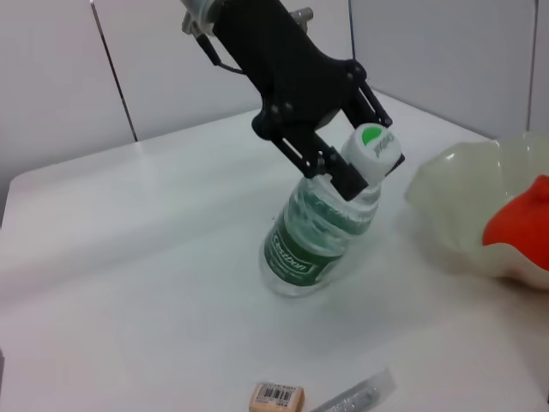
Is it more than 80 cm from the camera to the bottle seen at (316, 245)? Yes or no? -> No.
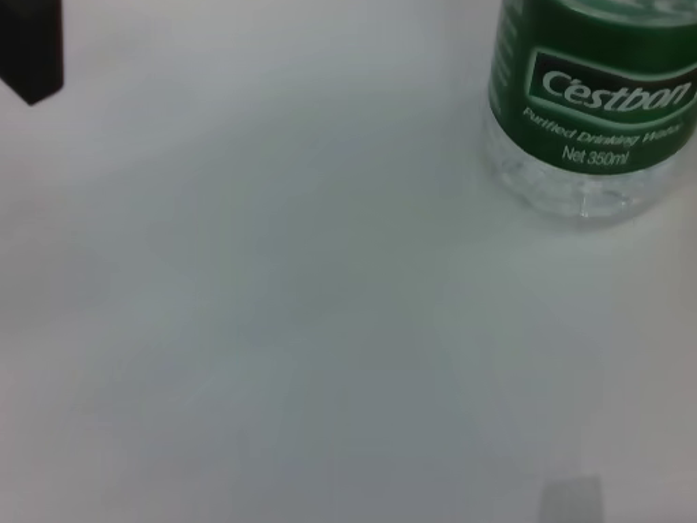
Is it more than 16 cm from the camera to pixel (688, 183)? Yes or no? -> Yes.
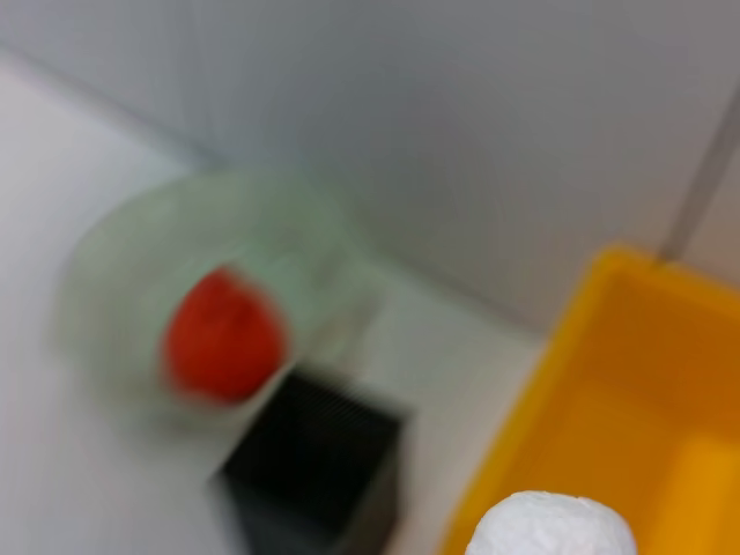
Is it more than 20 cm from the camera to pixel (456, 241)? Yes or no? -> Yes.
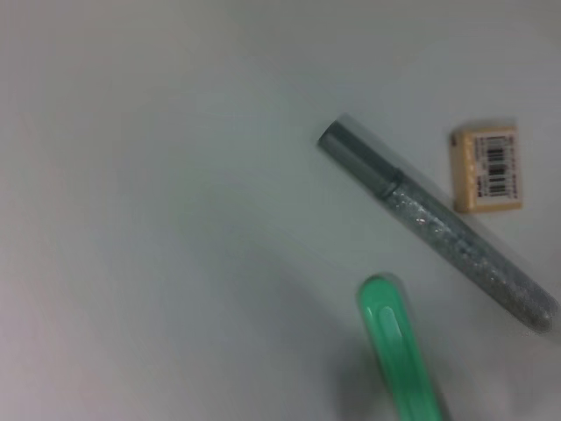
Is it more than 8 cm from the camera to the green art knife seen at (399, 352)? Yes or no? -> Yes.
